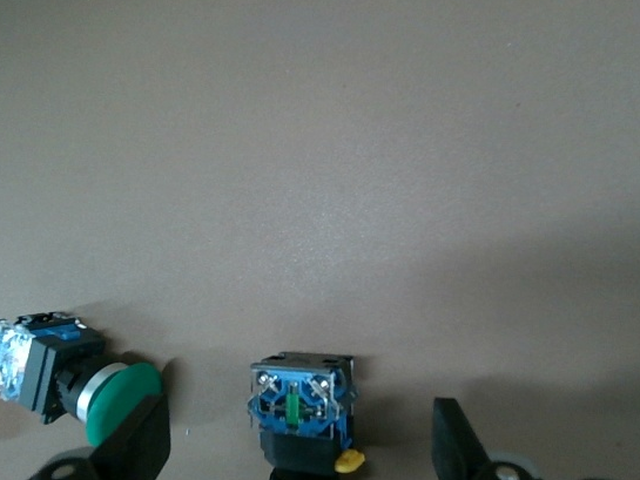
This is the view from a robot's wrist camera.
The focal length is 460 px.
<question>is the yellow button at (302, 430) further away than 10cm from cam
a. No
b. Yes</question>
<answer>b</answer>
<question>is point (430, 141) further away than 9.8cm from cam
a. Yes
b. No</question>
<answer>a</answer>
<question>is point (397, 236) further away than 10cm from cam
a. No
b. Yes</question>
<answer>b</answer>
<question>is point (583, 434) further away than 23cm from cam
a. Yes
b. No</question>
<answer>b</answer>
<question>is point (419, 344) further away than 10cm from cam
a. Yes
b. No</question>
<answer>a</answer>
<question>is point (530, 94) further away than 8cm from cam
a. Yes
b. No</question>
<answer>a</answer>
